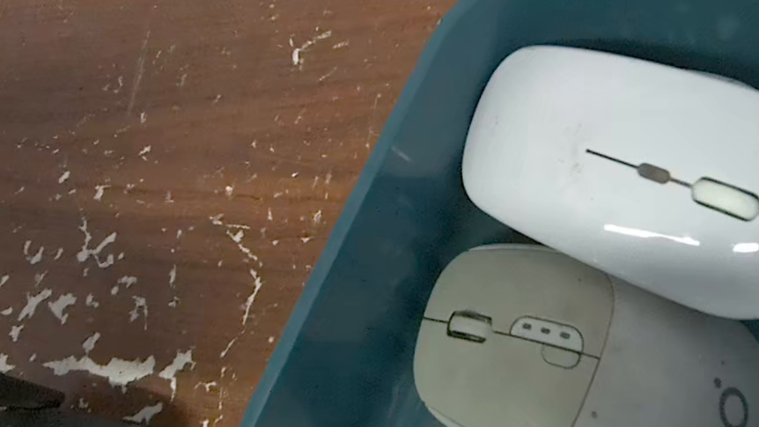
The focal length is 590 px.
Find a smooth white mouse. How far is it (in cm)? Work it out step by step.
Pixel: (658, 168)
Opposite edges: (615, 276), (692, 71)
Span in the image = sqrt((692 - 615)^2 + (276 - 71)^2) = 219 px
Real span: about 5.8 cm
Depth = focal length * real span / span in the image = 590 * 5.8 / 219 = 15.6 cm
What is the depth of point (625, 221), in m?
0.160
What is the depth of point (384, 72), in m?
0.273
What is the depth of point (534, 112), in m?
0.184
